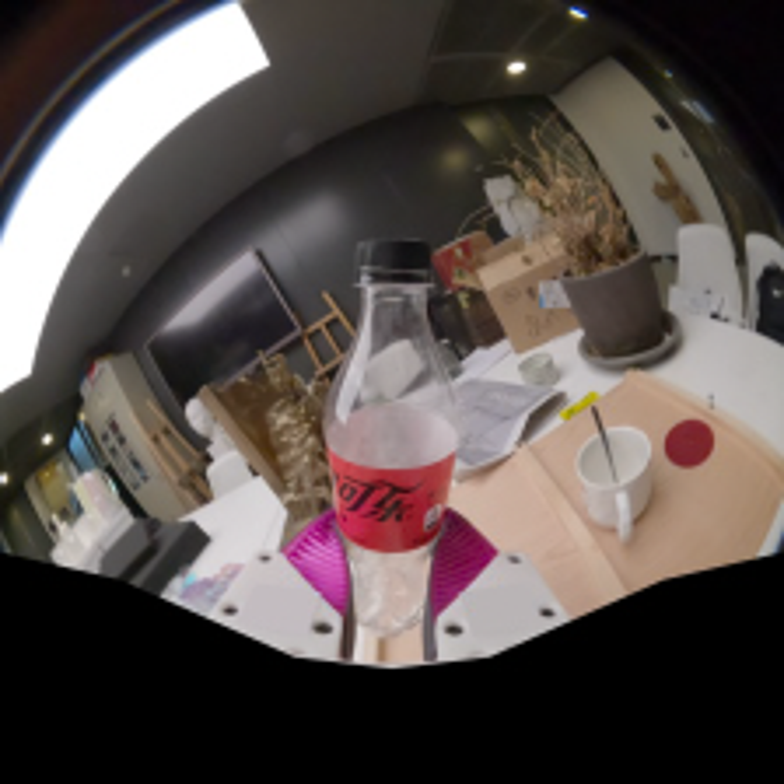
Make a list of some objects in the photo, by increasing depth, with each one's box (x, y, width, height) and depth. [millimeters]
white mug: [574, 427, 77, 115]; 228 mm
potted dried plant: [500, 116, 165, 241]; 412 mm
small glass cup: [518, 354, 42, 31]; 593 mm
cardboard box: [476, 238, 102, 116]; 767 mm
white plaster bust: [186, 399, 52, 59]; 2222 mm
black television screen: [147, 252, 154, 154]; 2318 mm
wooden easel: [147, 399, 67, 109]; 2329 mm

